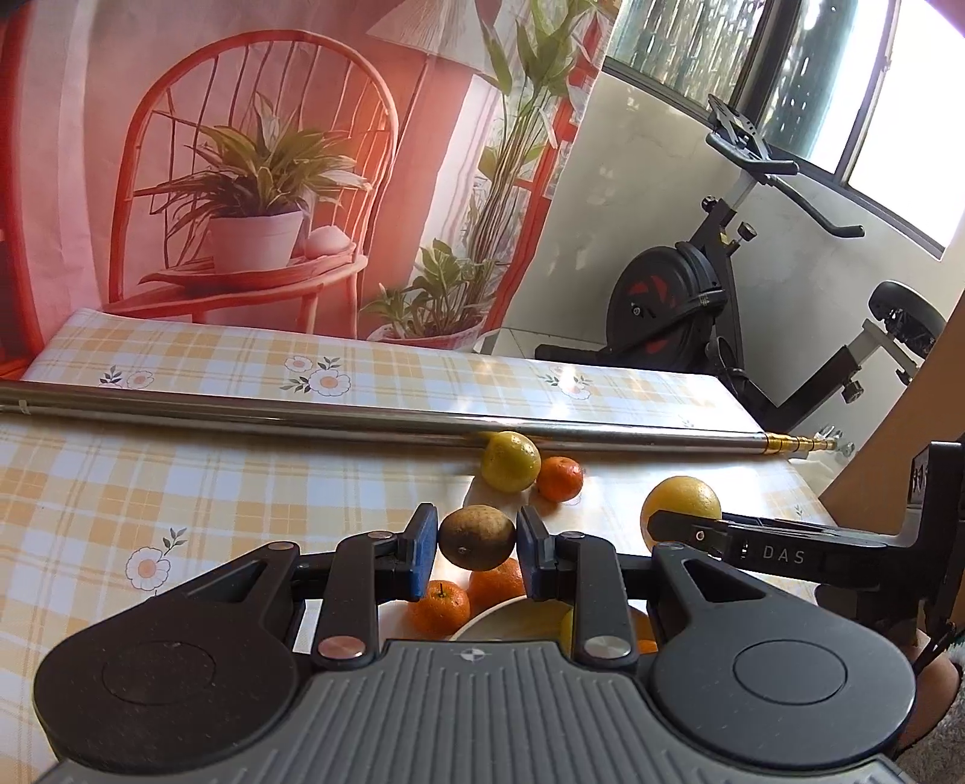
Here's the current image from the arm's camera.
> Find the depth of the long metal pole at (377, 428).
33.7 cm.
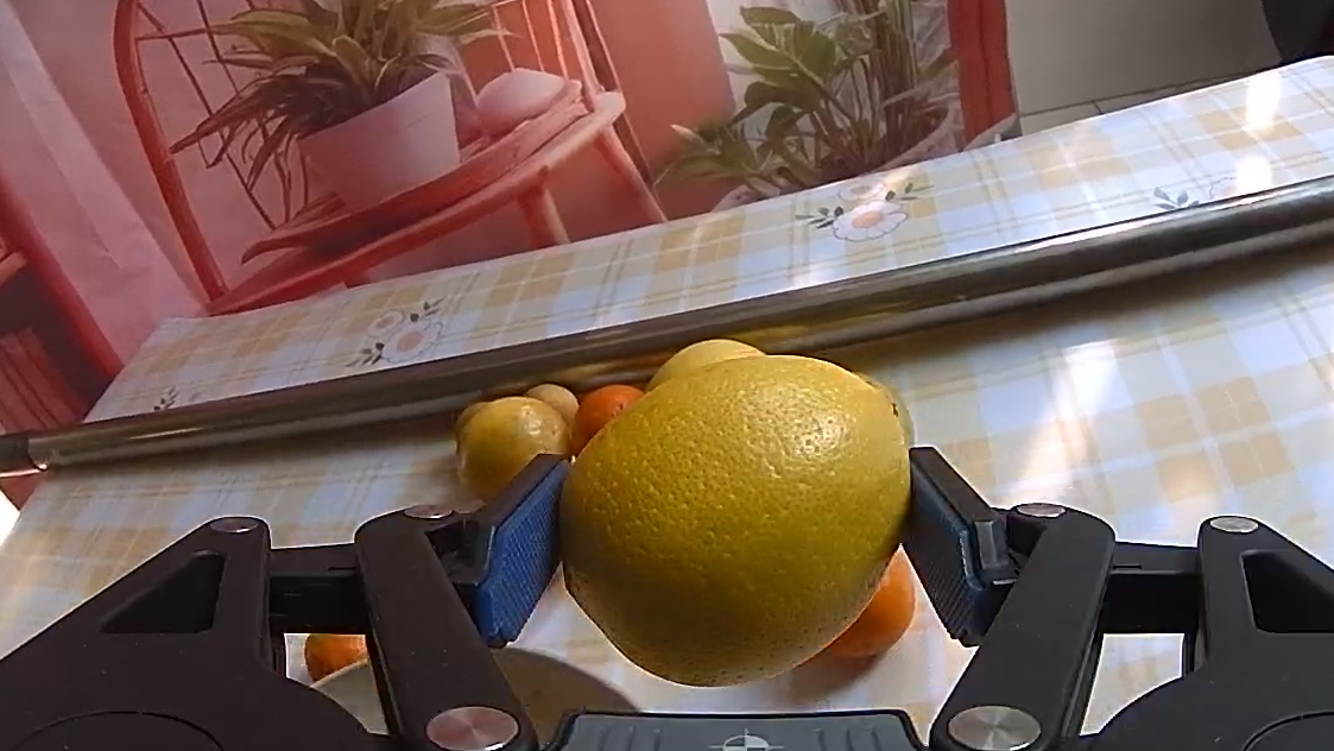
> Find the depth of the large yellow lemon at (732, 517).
11.2 cm.
